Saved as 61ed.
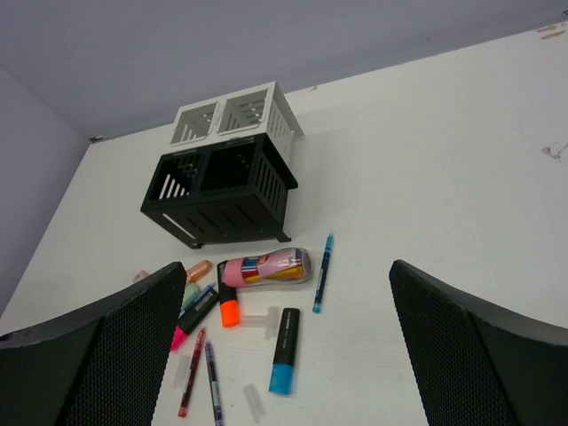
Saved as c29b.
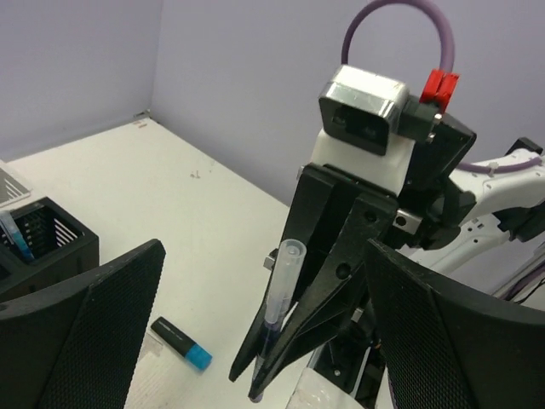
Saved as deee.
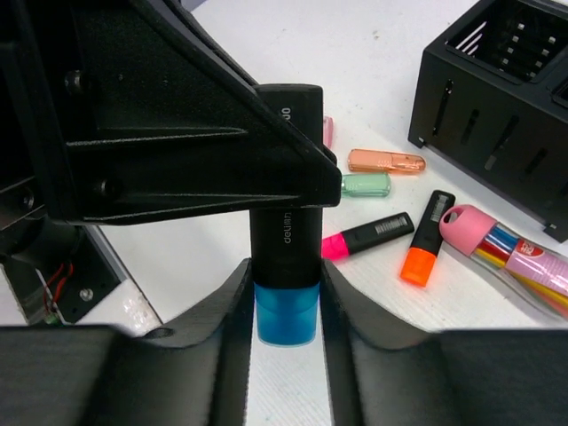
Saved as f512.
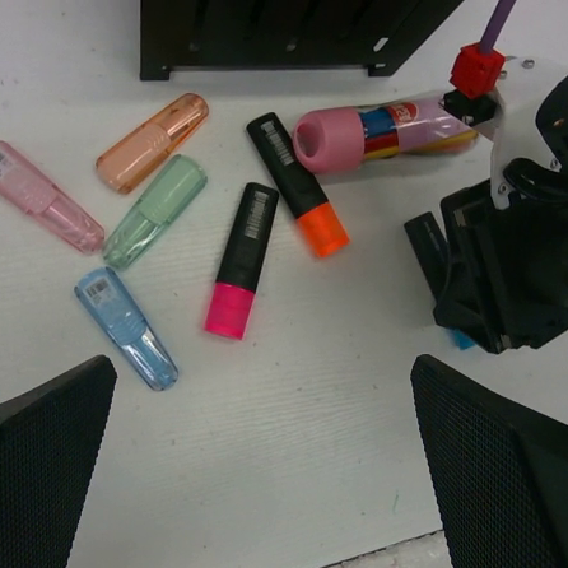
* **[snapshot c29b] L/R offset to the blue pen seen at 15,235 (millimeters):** left 326
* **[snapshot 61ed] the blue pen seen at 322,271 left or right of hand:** right
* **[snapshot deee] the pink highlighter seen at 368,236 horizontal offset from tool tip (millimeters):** right 80
